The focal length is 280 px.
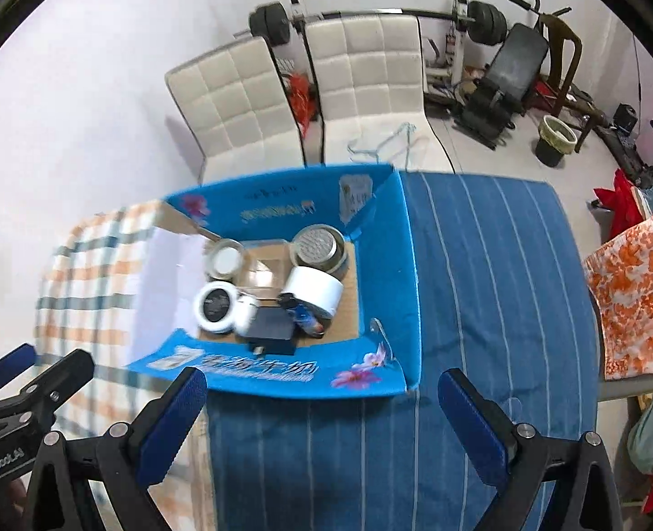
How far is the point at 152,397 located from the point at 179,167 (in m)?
1.028

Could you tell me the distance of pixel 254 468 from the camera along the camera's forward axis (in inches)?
11.03

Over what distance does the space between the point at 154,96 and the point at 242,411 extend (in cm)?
117.0

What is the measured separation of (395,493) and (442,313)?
9.43 inches

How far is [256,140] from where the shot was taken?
3.235ft

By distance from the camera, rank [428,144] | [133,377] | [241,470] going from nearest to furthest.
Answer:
[241,470]
[133,377]
[428,144]

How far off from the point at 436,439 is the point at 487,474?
0.266 m

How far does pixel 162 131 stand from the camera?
908 mm

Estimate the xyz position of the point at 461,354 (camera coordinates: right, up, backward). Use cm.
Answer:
(17.2, -10.9, -31.0)

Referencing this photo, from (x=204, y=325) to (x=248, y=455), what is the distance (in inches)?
7.23

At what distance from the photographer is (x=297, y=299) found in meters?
0.296

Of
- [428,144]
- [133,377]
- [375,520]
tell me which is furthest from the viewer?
[428,144]

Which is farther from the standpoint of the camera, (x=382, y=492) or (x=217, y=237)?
(x=217, y=237)

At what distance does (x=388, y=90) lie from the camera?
33.76 inches

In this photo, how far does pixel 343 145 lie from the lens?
34.91 inches

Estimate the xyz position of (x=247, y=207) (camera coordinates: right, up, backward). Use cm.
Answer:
(-10.7, 8.0, -36.4)

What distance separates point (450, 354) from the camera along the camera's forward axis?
312 millimetres

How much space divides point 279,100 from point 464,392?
103.5 cm

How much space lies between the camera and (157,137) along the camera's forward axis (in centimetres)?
88.1

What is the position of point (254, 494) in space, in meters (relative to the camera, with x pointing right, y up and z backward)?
(-0.092, -0.297, -0.263)

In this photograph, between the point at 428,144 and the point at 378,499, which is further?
the point at 428,144

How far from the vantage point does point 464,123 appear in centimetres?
135.1
